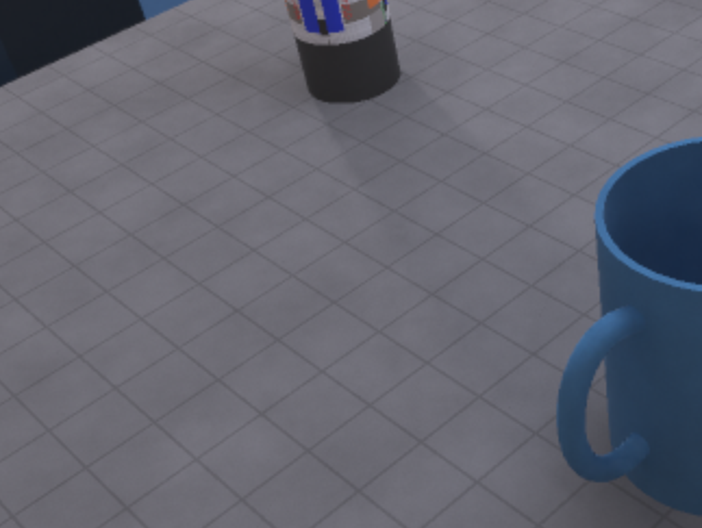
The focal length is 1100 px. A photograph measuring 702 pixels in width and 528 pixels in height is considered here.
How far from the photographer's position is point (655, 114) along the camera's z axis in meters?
0.624

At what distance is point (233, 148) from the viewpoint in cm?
67.9

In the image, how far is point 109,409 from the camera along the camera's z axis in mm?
518

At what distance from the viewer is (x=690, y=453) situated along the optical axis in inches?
15.01

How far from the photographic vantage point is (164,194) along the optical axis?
65.3 cm

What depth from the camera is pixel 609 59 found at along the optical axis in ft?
2.237

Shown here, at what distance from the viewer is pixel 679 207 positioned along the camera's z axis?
414 millimetres
